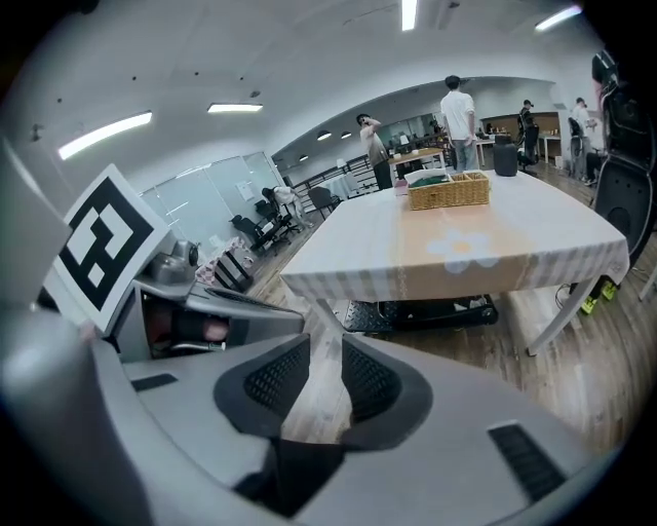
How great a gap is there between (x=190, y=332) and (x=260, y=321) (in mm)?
47

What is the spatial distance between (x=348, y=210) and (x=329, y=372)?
96.2cm

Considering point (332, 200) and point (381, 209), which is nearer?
point (381, 209)

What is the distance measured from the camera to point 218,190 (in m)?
2.399

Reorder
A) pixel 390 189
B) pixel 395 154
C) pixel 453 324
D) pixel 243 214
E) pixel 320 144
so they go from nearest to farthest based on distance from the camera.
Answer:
pixel 453 324
pixel 390 189
pixel 395 154
pixel 243 214
pixel 320 144

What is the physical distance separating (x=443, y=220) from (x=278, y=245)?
309.3cm

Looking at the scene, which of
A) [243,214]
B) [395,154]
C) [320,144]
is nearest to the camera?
[395,154]

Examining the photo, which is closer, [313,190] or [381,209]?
[381,209]

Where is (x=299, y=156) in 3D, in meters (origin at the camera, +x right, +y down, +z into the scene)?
(-0.879, -3.212, 4.358)

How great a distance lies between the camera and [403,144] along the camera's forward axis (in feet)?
7.704

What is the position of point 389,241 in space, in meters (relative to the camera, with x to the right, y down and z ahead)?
(0.178, -0.045, 0.419)

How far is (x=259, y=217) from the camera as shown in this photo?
10.319ft

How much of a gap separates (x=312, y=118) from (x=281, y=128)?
83.3 centimetres

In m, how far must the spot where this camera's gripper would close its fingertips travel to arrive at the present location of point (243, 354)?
0.053

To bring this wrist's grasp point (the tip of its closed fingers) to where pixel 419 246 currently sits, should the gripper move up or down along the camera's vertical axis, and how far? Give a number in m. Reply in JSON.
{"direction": "up", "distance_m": 0.083}

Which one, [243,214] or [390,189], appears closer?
[390,189]

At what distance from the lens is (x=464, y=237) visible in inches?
11.87

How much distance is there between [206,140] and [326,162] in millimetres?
3304

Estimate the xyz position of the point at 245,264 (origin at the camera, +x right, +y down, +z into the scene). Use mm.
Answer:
(-1454, 119, 2585)

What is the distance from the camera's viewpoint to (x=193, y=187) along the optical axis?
2.006 meters

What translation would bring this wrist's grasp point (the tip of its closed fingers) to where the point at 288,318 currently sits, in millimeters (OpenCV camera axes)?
(-24, -3, 14)

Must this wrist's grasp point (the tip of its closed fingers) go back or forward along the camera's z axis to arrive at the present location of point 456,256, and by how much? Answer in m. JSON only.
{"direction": "forward", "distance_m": 0.169}

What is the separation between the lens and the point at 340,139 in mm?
3813

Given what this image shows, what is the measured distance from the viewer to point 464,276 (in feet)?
0.899

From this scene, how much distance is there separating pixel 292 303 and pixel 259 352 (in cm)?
150.5

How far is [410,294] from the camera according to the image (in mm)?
367

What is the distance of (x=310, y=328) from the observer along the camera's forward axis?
115.9 cm
